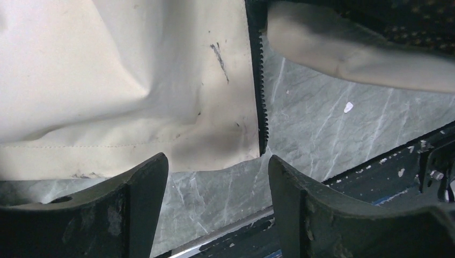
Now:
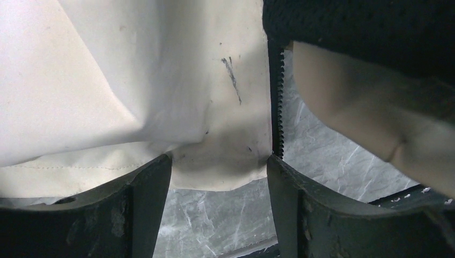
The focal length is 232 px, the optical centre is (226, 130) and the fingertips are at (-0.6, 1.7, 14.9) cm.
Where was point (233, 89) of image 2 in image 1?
[221, 71]
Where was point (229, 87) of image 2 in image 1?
[218, 70]
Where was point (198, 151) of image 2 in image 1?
[192, 131]
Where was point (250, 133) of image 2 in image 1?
[237, 109]
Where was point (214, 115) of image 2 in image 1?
[205, 97]
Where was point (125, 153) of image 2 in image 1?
[124, 131]
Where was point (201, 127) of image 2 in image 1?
[194, 108]
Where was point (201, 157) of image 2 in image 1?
[194, 136]
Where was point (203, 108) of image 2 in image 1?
[195, 89]
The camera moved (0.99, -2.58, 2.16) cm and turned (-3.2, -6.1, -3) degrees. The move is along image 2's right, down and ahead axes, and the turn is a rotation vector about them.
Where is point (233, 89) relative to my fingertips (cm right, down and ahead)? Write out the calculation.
Match in image 1: (221, 71)
Lens distortion: small
Without the rotation = (221, 71) rotated by (3.2, 6.1, 3) degrees = (249, 57)
Disparity in y = 57 - 89 = -32 px
Pixels from centre = 57 - 130 = -73 px
Depth = (focal length × move down - pixels from centre × move ahead) / disparity = (232 × (-2.58) - (-73) × 2.16) / (-32) = (-598.56 - (-157.68)) / (-32) = -440.88 / (-32) = 13.8 cm
Right of the camera = (x - centre x) × depth / focal length = (233 - 226) × 13.8 / 232 = 0.4 cm
Down from the camera = (y - centre y) × depth / focal length = (89 - 130) × 13.8 / 232 = -2.4 cm
Offset = (right, down, depth) - fingertips = (0.4, -2.4, 13.8) - (-0.6, 1.7, 14.9) = (1.0, -4.1, -1.1) cm
Would the fingertips close on that exact spot? no
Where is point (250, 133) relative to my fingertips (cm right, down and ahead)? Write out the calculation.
Match in image 1: (237, 109)
Lens distortion: small
Without the rotation = (237, 109) rotated by (3.2, 6.1, 3) degrees = (264, 97)
Disparity in y = 97 - 133 = -36 px
Pixels from centre = 97 - 130 = -33 px
Depth = (focal length × move down - pixels from centre × move ahead) / disparity = (232 × (-2.58) - (-33) × 2.16) / (-36) = (-598.56 - (-71.28)) / (-36) = -527.28 / (-36) = 14.6 cm
Right of the camera = (x - centre x) × depth / focal length = (250 - 226) × 14.6 / 232 = 1.5 cm
Down from the camera = (y - centre y) × depth / focal length = (133 - 130) × 14.6 / 232 = 0.2 cm
Offset = (right, down, depth) - fingertips = (1.5, 0.2, 14.6) - (-0.6, 1.7, 14.9) = (2.1, -1.5, -0.3) cm
Would the fingertips close on that exact spot? maybe
